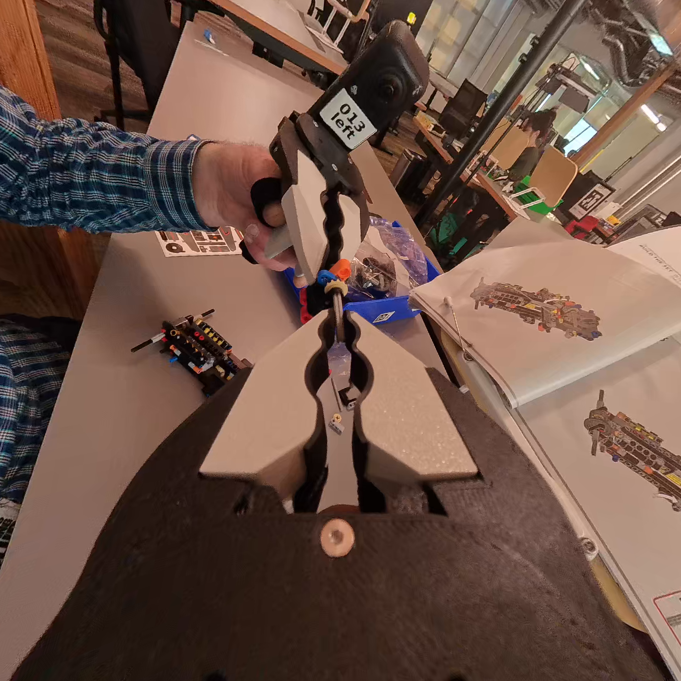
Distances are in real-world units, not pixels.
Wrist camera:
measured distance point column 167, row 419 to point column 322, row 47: 207.0 cm
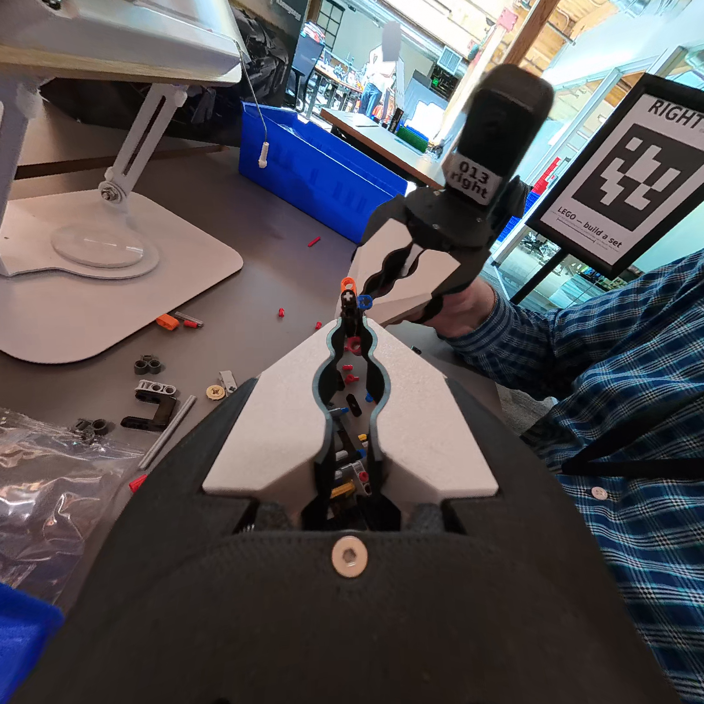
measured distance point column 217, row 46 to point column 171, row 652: 31.3 cm
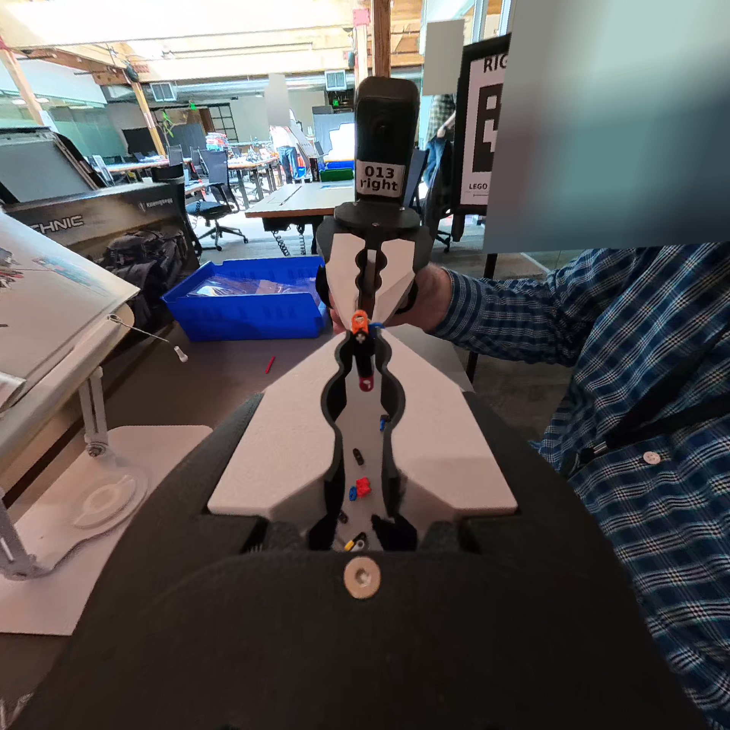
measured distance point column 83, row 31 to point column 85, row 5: 29.5 cm
